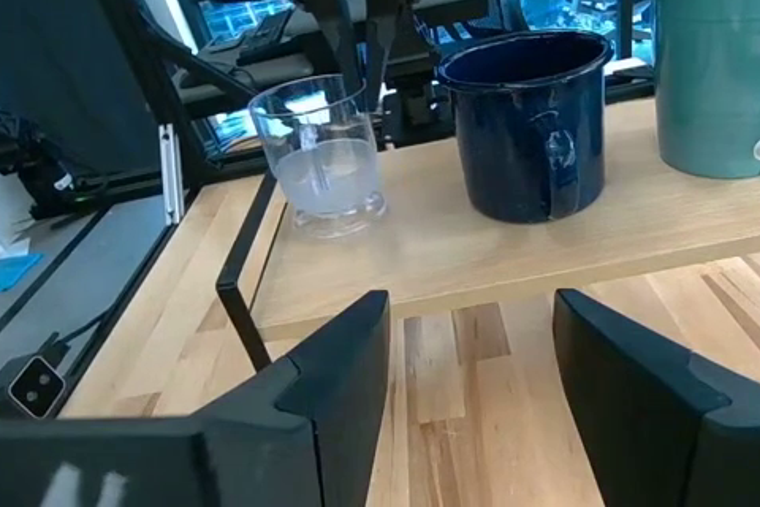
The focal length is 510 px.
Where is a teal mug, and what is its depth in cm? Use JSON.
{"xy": [752, 8], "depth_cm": 25.0}
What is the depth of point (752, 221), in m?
0.276
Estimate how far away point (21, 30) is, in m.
2.435
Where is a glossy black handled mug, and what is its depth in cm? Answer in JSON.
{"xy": [558, 102], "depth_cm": 26.2}
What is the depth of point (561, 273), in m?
0.272
